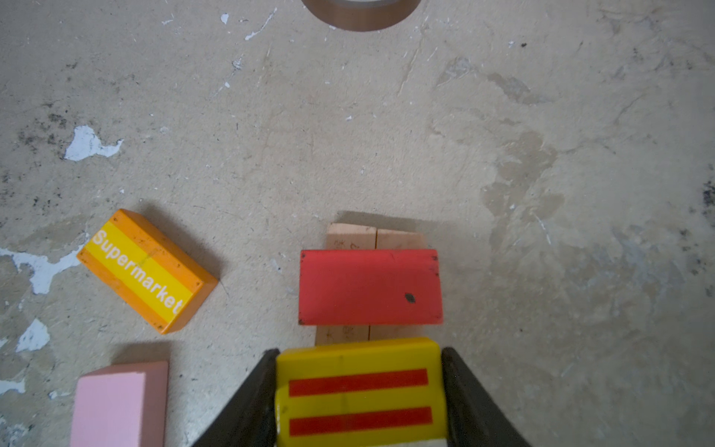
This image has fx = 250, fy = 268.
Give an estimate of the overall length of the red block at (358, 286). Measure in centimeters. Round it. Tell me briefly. I'd guess 6 centimeters.
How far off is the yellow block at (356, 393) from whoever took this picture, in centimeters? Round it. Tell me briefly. The camera is 8 centimeters from the yellow block at (356, 393).
